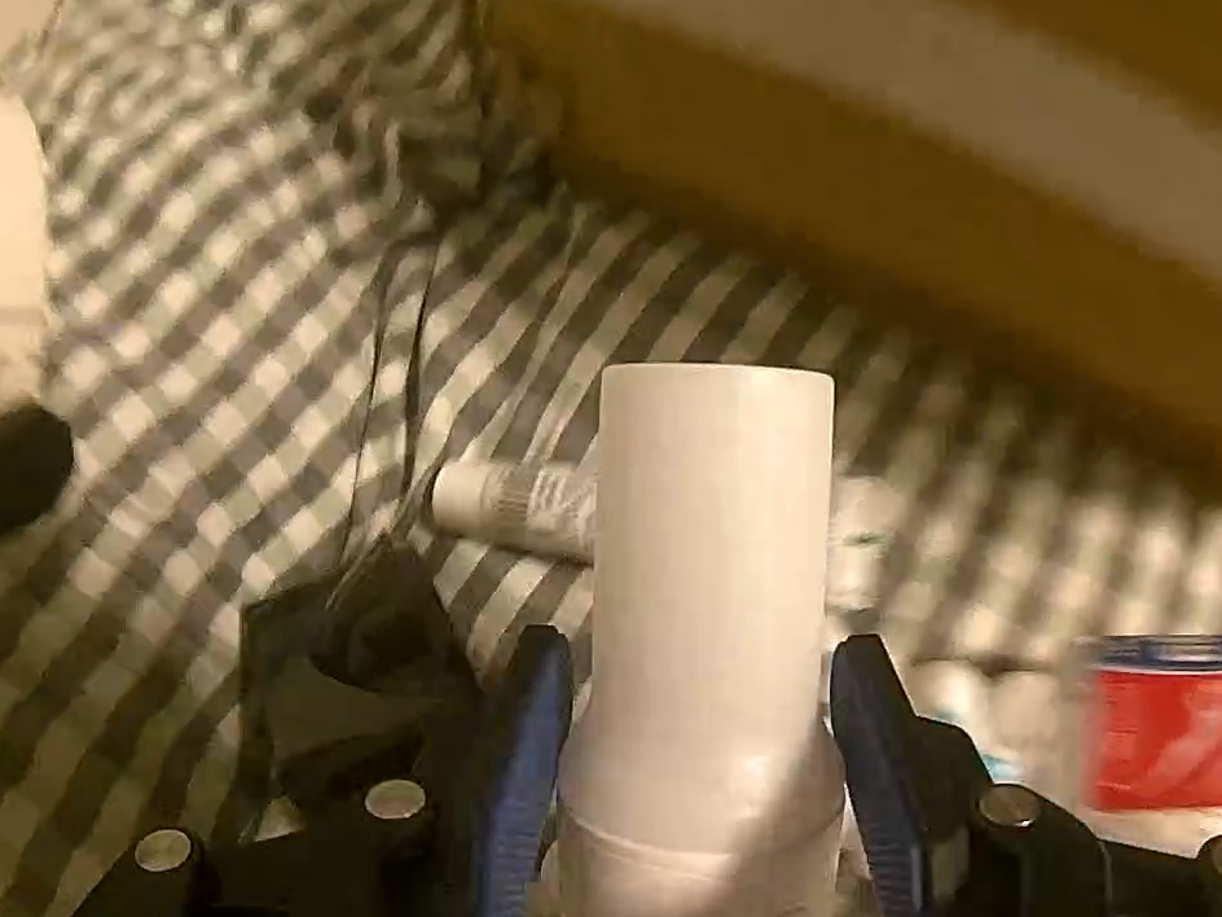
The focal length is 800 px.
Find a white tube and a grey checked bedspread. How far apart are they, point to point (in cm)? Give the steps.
White tube: pixel (699, 772), depth ~ 10.0 cm
Grey checked bedspread: pixel (317, 280), depth ~ 22.1 cm
Difference across the image ~ 15.0 cm
Depth difference = 22.1 - 10.0 = 12.1 cm
Total distance = sqrt(difference across the image**2 + depth difference**2) = sqrt(15.0**2 + 12.1**2) = 19.3 cm
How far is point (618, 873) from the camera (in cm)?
9.9
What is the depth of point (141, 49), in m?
0.205
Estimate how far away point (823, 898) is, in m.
0.106
